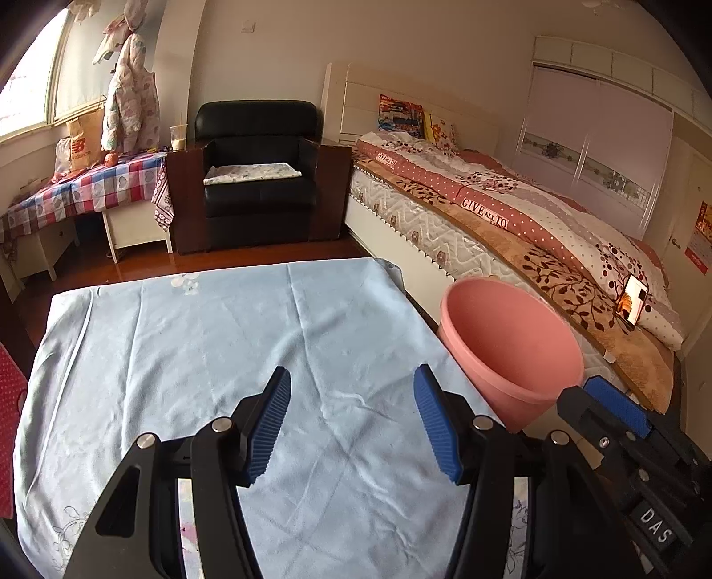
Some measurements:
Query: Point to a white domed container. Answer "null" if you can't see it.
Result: null
Query: Where in the image do you see a blue tablecloth, and how far from the camera (in meters)? Answer "null" if you can't see it.
Result: [214, 339], 0.27 metres
